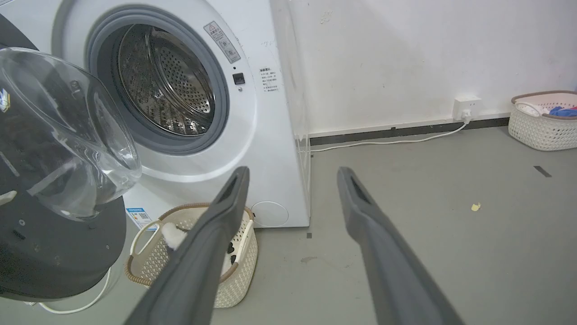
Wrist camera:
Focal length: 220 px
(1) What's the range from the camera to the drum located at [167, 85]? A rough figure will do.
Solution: 77 centimeters
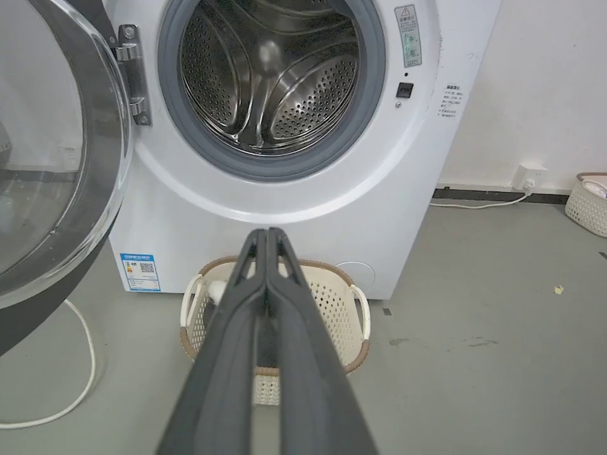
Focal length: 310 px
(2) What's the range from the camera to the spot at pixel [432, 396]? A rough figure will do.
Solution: 60 centimeters
